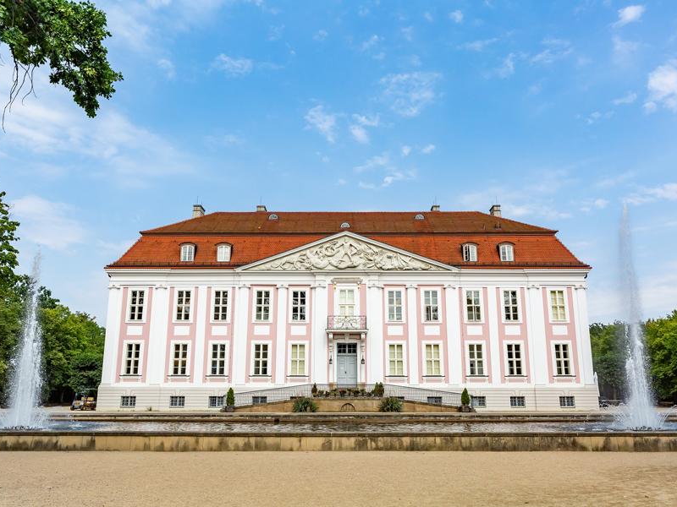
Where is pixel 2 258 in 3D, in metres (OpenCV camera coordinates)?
(-12.46, 0.18, 19.90)

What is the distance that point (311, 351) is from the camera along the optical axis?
3379cm

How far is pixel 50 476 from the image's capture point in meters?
10.4

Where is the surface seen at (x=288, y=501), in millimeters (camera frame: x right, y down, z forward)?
(-791, 3907, 8425)

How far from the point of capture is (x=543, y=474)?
1067cm

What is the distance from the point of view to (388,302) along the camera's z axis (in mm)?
34703

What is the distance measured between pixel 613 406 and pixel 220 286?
30031mm

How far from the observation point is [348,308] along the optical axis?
34.6 m

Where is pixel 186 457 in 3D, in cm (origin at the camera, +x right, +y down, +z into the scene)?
(-363, 489, 1283)

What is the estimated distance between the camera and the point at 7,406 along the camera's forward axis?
127 feet

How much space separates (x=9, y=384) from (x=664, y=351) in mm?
50884

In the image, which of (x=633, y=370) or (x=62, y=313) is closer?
(x=633, y=370)

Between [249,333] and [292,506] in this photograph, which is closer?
[292,506]

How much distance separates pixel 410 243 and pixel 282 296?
366 inches

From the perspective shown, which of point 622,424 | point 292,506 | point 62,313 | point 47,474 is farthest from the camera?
point 62,313

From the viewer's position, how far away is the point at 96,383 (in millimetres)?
41244

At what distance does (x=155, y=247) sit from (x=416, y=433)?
26529 mm

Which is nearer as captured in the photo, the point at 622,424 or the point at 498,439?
the point at 498,439

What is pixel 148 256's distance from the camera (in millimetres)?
35373

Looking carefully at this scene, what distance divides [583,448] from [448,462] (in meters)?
4.17

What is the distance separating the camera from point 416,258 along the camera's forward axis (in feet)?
114

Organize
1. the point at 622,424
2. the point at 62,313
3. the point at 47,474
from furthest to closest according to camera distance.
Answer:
1. the point at 62,313
2. the point at 622,424
3. the point at 47,474

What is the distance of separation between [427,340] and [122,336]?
19413 mm
